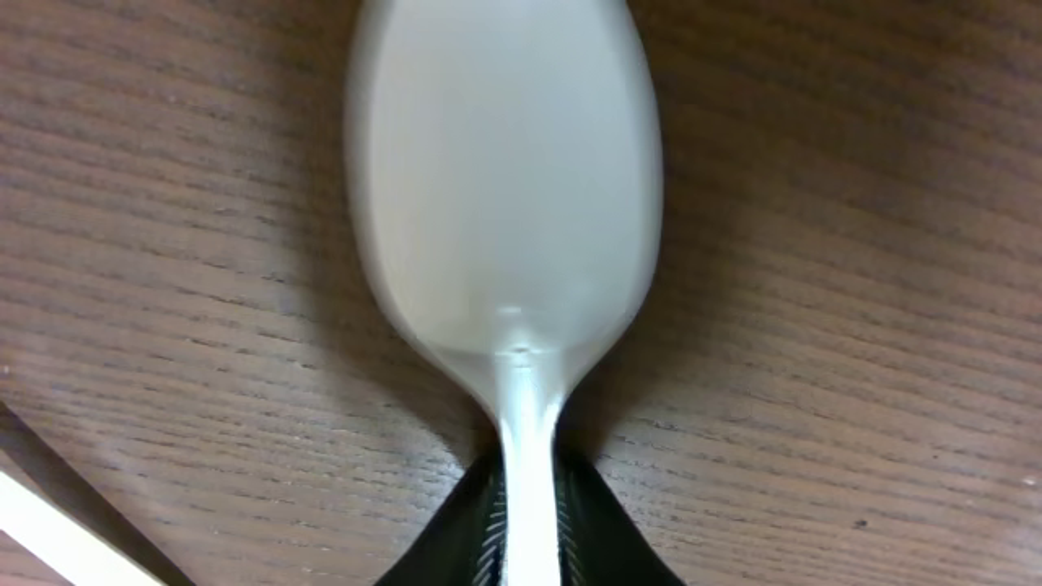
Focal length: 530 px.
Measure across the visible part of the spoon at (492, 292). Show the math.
Physical span ≈ 3.8 cm
Opposite edges: (375, 292), (645, 292)
Span in pixels = 645 - 375 = 270 px
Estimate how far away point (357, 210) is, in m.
0.069
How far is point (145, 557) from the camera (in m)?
0.102
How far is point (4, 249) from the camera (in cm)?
7.3
